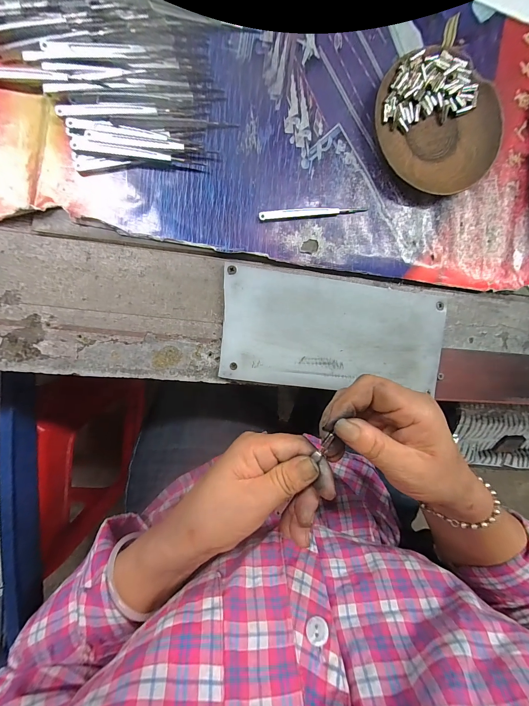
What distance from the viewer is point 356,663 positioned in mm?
179

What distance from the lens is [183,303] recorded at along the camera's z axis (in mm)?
238

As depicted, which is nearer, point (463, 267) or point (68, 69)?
point (68, 69)

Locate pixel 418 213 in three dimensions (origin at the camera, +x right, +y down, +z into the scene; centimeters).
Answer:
(13.8, -12.5, 26.1)

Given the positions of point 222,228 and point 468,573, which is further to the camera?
point 468,573

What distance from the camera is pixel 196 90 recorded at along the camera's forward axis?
0.225 metres

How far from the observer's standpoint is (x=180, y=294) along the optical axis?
23.6 cm

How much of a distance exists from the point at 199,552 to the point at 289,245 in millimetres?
240

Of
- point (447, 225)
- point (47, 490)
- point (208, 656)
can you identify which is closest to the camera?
point (208, 656)

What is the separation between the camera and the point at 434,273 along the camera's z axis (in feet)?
0.875

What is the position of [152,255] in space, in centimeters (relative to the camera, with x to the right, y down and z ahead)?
(-8.9, -7.8, 23.3)

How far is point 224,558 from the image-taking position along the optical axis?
24.3cm

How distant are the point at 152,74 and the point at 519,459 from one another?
1.343 meters

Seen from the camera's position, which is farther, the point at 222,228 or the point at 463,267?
the point at 463,267

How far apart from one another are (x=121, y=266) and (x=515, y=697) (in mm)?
362

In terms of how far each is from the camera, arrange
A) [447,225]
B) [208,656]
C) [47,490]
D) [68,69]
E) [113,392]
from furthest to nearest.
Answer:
[113,392]
[47,490]
[447,225]
[68,69]
[208,656]

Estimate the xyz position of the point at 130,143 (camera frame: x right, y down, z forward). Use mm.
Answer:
(-99, -155, 214)

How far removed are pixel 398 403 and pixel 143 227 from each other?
0.228 metres

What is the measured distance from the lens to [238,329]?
237 millimetres

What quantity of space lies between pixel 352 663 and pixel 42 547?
1.373ft

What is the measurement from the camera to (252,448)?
8.37 inches

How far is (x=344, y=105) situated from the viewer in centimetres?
24.6

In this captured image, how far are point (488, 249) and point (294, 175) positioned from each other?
195 millimetres
